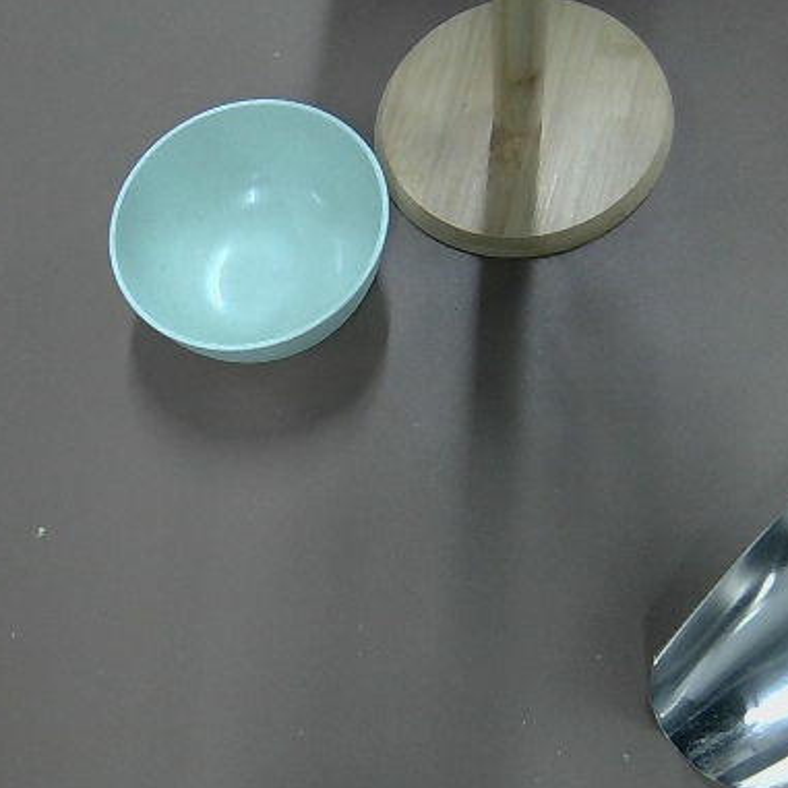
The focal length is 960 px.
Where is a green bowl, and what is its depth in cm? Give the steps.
Location: (249, 228)
Edge pixels: (119, 196), (376, 260)
Apparent size = sqrt((376 - 119)^2 + (260 - 196)^2) = 265 px
Physical size: about 12.9 cm
Depth = focal length * physical size / apparent size = 960 * 12.9 / 265 = 46.7 cm
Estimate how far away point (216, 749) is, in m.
0.44
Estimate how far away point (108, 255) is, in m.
0.53
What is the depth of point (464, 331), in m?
0.48
